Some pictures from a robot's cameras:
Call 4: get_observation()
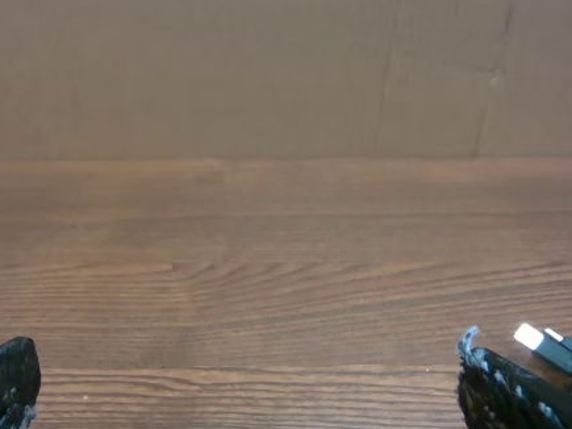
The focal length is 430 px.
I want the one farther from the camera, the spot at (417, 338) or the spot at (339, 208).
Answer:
The spot at (339, 208), I'd say.
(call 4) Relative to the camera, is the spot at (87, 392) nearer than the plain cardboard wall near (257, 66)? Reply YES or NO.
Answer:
YES
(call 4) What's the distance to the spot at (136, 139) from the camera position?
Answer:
Roughly 58.5 cm.
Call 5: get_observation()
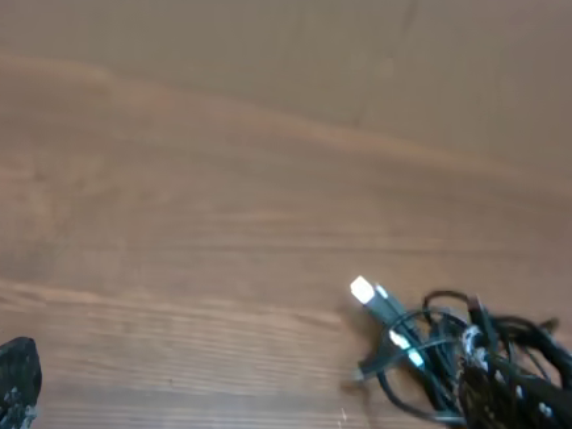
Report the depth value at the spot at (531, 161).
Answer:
Depth: 77.6 cm.
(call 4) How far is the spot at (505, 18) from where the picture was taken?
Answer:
54.1 cm, roughly.
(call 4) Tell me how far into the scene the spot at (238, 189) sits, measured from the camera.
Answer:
51.8 cm or so.
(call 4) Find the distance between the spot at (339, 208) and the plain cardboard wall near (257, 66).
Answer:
Roughly 21.8 cm in a straight line.
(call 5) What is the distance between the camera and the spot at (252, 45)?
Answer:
56.1 cm, roughly.
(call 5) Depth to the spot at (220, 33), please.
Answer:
54.3 cm or so.
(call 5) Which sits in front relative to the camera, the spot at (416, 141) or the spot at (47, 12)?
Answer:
The spot at (47, 12) is closer to the camera.
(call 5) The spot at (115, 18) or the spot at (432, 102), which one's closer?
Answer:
The spot at (115, 18).
